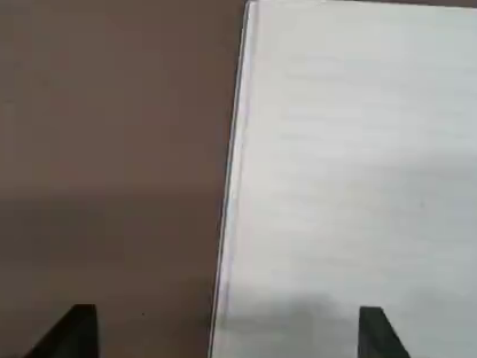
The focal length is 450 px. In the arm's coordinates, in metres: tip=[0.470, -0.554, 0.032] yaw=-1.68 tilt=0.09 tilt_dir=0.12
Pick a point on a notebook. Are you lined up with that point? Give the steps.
Notebook: at (424, 153)
Spot straight below the gripper: (237, 284)
Error right in the picture ≈ 0.075 m
Error up in the picture ≈ 0.057 m
Picture right, in the arm's axes = (cos(yaw), sin(yaw)) = (cos(-1.68), sin(-1.68)) = (-0.109, -0.994)
Picture up, in the arm's axes = (-sin(yaw), cos(yaw)) = (0.994, -0.109)
Move = error right · picture right + error up · picture up = 0.075 · (-0.109, -0.994) + 0.057 · (0.994, -0.109) = (0.048, -0.081) m
New position = tip + move = (0.470, -0.554) + (0.048, -0.081) = (0.518, -0.635) m
Distance to move = √(0.048² + (-0.081)²) = 0.094 m
Lined up (within 0.02 m)? 0.094 ≥ 0.02, so no
